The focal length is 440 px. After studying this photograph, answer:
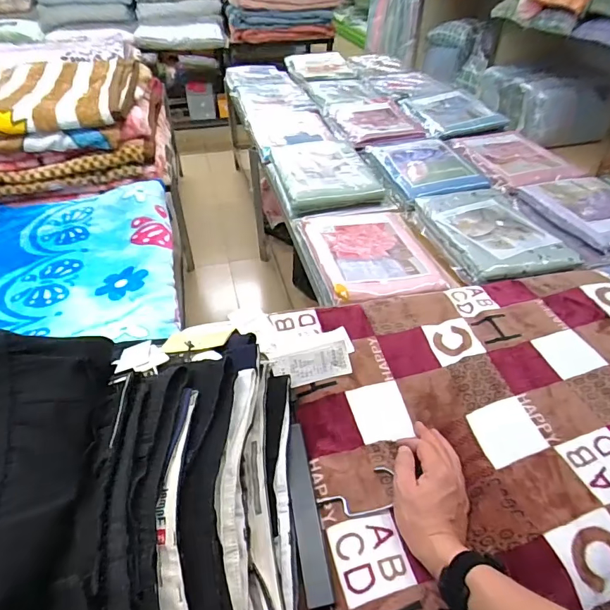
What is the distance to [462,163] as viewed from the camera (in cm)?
143.6

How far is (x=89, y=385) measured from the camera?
50.5 cm

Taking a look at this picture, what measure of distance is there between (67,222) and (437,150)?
1.194m

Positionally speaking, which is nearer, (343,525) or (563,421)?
(343,525)

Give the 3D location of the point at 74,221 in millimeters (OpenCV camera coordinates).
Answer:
(-617, -223, 1175)

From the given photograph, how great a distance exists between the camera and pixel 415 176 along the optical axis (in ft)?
4.750

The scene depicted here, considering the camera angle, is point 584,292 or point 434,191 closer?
point 584,292

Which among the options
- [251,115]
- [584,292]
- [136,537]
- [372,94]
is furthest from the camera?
[372,94]

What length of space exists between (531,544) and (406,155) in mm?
1319

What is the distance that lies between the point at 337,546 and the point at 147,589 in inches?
7.98

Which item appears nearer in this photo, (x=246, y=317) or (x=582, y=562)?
(x=582, y=562)

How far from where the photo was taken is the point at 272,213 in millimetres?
1998

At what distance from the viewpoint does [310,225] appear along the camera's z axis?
1.177 metres

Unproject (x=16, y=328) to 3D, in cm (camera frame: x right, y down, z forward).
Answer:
(-56.1, 4.6, 85.5)

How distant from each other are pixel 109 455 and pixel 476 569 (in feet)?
1.189

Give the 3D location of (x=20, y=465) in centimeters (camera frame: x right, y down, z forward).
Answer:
(-28.1, 15.9, 43.5)

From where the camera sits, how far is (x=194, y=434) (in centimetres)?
45.7

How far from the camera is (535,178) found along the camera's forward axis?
143.4 cm

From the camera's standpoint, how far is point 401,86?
2.230 metres

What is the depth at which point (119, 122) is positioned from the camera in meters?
1.244

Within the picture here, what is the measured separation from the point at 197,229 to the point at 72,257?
1.365 m

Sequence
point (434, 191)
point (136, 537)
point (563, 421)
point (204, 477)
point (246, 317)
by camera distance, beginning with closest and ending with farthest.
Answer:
point (136, 537) < point (204, 477) < point (563, 421) < point (246, 317) < point (434, 191)

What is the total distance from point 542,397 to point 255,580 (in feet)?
1.445
